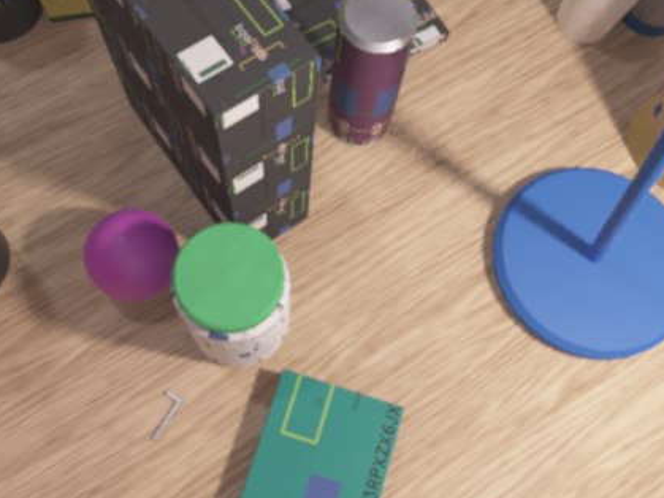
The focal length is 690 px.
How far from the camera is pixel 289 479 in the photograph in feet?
1.491

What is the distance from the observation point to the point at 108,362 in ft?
1.622

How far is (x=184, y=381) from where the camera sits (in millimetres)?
493

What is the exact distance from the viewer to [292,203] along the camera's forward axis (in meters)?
0.492

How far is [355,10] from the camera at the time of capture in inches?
17.64

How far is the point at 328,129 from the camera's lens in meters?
0.570

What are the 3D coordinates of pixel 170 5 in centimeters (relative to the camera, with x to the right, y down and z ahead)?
(-8.2, -12.3, 34.6)

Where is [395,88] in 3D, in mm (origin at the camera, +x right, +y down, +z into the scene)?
(46, -116, 496)

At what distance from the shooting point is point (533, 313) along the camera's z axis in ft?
1.669

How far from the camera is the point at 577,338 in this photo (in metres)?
0.504
